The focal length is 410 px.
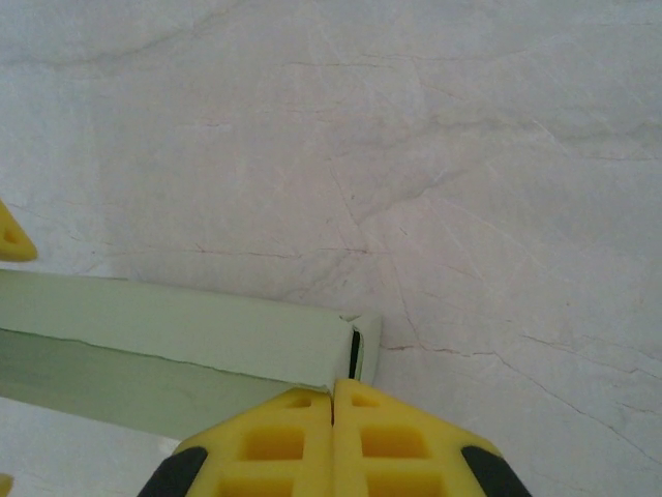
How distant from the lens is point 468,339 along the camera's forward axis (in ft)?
0.67

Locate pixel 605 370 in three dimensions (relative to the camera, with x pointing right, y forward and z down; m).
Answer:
(0.131, 0.188, 0.056)

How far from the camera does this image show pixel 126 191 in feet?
0.85

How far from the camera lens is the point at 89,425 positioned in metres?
0.24

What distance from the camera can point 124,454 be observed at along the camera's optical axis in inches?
9.01

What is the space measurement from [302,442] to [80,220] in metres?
0.25

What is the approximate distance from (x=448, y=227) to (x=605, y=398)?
0.11 metres

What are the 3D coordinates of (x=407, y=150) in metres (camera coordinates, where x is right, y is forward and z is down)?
(0.045, 0.226, -0.055)

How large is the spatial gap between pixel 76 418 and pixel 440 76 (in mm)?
292

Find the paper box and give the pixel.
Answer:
(175, 337)

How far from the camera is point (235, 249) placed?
0.24 metres

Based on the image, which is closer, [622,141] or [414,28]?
[622,141]

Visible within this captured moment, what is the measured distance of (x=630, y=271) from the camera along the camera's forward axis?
19.3cm

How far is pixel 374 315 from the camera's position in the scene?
8.28 inches

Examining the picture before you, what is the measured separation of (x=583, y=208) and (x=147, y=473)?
0.893 feet

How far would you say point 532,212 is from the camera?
0.680 feet

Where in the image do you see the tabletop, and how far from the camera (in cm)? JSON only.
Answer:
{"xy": [414, 155], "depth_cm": 22.5}

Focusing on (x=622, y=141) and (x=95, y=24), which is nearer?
(x=622, y=141)

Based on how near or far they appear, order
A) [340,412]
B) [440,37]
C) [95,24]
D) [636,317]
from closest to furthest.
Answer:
[340,412] → [636,317] → [440,37] → [95,24]
